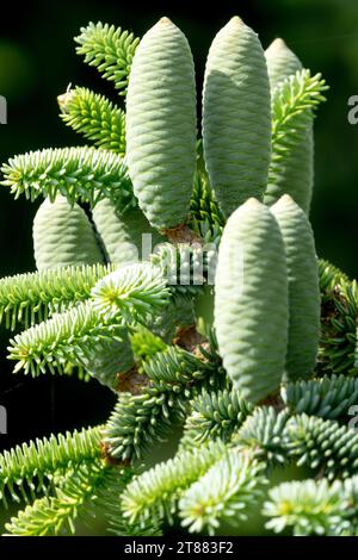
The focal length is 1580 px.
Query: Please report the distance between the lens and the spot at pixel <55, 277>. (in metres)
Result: 0.845 metres
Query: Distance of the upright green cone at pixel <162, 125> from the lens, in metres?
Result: 0.820 metres
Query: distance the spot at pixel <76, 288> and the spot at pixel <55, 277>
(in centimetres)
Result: 1.4 centimetres
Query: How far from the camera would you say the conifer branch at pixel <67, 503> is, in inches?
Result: 32.6 inches
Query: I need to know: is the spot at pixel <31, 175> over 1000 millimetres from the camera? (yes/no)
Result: no
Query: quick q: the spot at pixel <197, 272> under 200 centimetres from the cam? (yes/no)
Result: yes
